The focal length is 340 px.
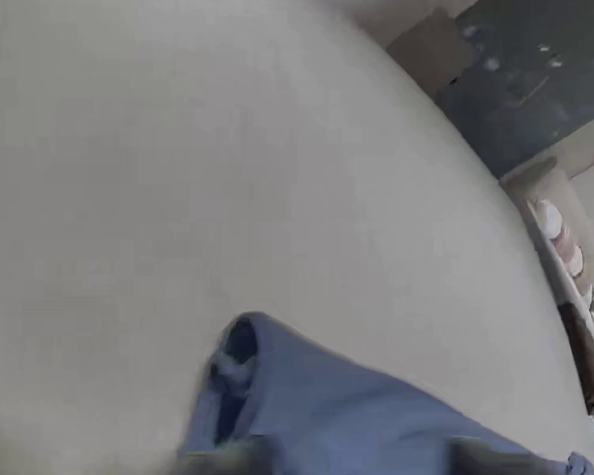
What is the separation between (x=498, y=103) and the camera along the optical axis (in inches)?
94.94

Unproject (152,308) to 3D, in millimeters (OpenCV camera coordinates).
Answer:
(-72, 32, 155)

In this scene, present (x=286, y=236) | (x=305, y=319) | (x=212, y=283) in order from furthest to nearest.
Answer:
1. (x=286, y=236)
2. (x=305, y=319)
3. (x=212, y=283)

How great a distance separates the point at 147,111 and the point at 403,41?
1805 millimetres

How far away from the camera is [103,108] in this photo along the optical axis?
0.663ft

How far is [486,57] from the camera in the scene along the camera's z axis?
2205 mm

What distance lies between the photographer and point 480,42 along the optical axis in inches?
84.55

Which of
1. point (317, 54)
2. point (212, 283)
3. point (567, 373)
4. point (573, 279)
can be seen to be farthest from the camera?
point (573, 279)

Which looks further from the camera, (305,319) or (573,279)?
(573,279)

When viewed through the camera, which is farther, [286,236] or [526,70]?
[526,70]

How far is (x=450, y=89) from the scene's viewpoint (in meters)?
2.481

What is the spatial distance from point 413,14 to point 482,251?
2.375 meters

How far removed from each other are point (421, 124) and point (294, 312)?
0.690 m

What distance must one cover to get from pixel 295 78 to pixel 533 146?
10.019 ft

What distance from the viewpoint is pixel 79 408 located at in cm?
10.9

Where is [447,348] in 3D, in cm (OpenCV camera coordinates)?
(15.0, 11.1, 30.2)

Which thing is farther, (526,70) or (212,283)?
(526,70)

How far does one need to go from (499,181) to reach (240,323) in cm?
336.1

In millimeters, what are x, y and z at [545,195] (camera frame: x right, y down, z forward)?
(2223, -485, 2514)

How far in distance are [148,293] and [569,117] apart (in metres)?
3.379

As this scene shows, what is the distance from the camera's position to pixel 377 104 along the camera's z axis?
592 millimetres

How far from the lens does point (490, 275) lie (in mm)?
518

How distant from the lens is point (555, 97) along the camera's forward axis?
217.6 centimetres
